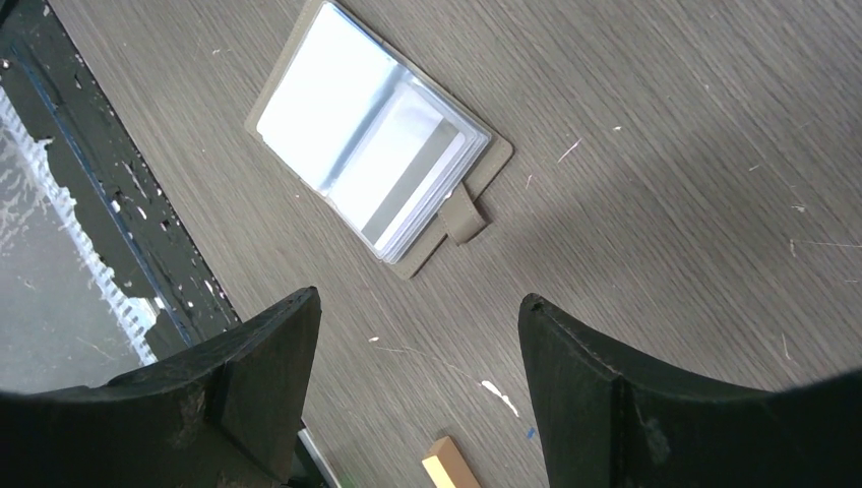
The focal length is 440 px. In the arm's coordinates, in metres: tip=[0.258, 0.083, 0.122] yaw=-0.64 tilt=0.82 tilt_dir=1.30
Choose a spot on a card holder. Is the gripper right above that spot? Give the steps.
Card holder: at (458, 223)
Spot straight below the gripper: (490, 258)
Error right in the image ≈ -0.016 m
Error up in the image ≈ 0.021 m
Image right, in the arm's axes = (cos(yaw), sin(yaw)) = (cos(-0.64), sin(-0.64)) = (0.802, -0.597)
Image up, in the arm's axes = (-sin(yaw), cos(yaw)) = (0.597, 0.802)
Move = error right × image right + error up × image up = -0.016 × (0.802, -0.597) + 0.021 × (0.597, 0.802) = (0.000, 0.026) m
Goal = tip + move = (0.258, 0.083) + (0.000, 0.026) = (0.258, 0.109) m
Distance to move = √(0.000² + 0.026²) = 0.026 m
Lined up (within 0.02 m)? 0.026 ≥ 0.02, so no
